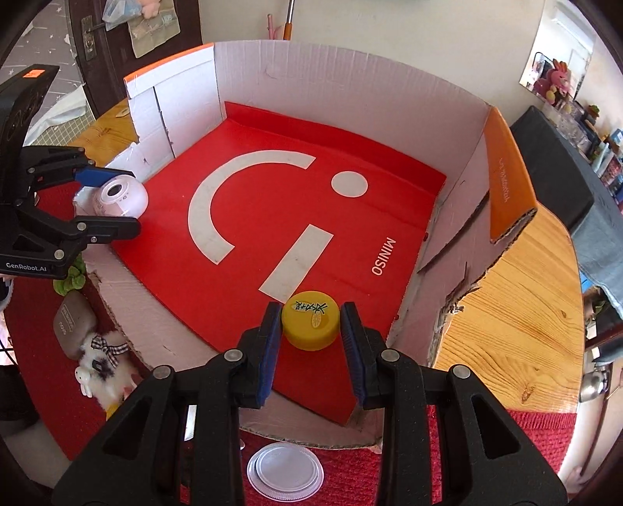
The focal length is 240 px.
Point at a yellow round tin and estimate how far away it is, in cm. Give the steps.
Position in the image: (310, 323)
Edge pixels: (310, 290), (310, 351)
Apparent size = 351 - 290 = 61 px
Physical size ≈ 3.1 cm
Depth = focal length × physical size / apparent size = 240 × 3.1 / 61 = 12.2 cm
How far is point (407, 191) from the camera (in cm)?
19.9
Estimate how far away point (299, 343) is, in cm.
10.9
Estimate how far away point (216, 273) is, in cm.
15.4
